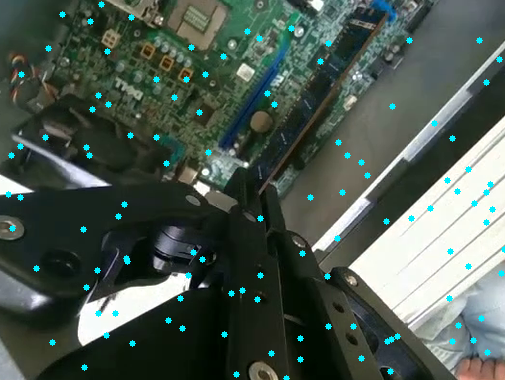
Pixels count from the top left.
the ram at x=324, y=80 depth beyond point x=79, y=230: 6.3 cm
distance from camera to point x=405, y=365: 9.2 cm
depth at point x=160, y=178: 28.0 cm
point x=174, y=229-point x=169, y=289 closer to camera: point x=174, y=229
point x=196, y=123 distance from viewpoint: 36.4 cm
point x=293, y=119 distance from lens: 14.8 cm
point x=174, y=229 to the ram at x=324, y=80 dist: 8.0 cm
